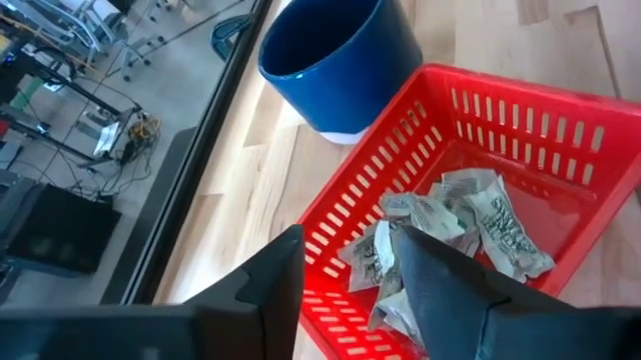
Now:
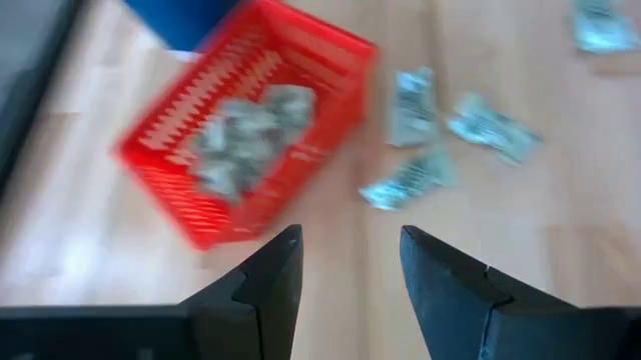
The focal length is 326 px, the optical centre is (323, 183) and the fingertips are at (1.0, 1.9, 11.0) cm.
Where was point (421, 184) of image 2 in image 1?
out of view
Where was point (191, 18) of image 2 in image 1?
[355, 98]
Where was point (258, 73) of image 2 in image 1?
[423, 156]
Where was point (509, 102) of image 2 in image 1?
out of view
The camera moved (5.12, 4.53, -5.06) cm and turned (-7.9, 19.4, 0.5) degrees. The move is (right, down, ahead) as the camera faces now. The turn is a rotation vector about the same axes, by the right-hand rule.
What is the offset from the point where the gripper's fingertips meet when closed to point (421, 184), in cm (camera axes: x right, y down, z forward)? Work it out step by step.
In image 1: out of view, so can't triangulate
Depth by eye ≈ 20.1 cm
Right of the camera = (x - centre x) × depth / focal length = (421 - 323) × 20.1 / 326 = 6.0 cm
Down from the camera = (y - centre y) × depth / focal length = (184 - 183) × 20.1 / 326 = 0.1 cm
From the fingertips = (right, down, depth) - fingertips = (6.0, 0.1, 20.1) - (1.0, 1.9, 11.0) = (5.0, -1.8, 9.1) cm
Between the fingers? no
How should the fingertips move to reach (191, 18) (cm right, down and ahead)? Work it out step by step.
In image 1: (355, 98)
Lens distortion: small
Without the rotation = (355, 98) rotated by (7.9, -19.4, -0.5) degrees = (241, 45)
Parallax in x = 241 - 191 = 50 px
Pixels from centre = 241 - 323 = -82 px
Depth = (focal length × move right - pixels from centre × move ahead) / parallax = (326 × 5.12 - (-82) × (-5.06)) / 50 = (1669.12 - 414.92) / 50 = 1254.2 / 50 = 25.1 cm
Right of the camera ≈ -10.3 cm
Down from the camera ≈ -12.8 cm
From the fingertips = (right, down, depth) - fingertips = (-10.3, -12.8, 25.1) - (1.0, 1.9, 11.0) = (-11.3, -14.7, 14.1) cm
Between the fingers? no
